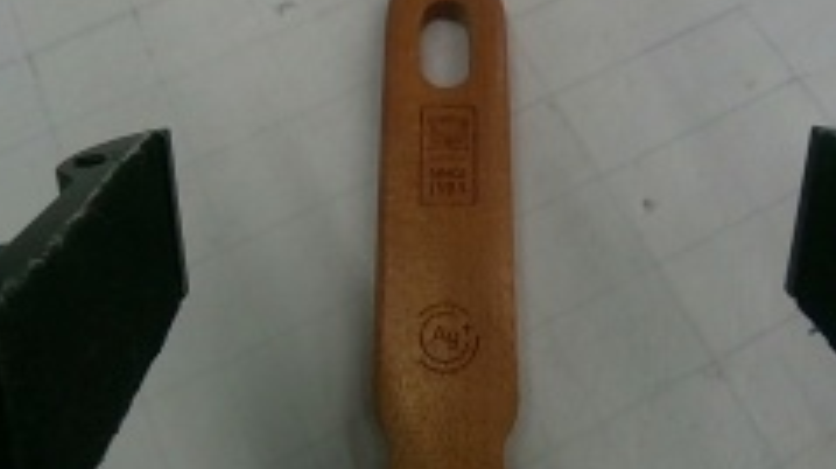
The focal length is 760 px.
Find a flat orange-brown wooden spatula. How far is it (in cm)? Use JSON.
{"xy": [445, 299], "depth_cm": 13.2}
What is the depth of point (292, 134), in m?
0.154
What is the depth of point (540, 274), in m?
0.142
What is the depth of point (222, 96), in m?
0.158
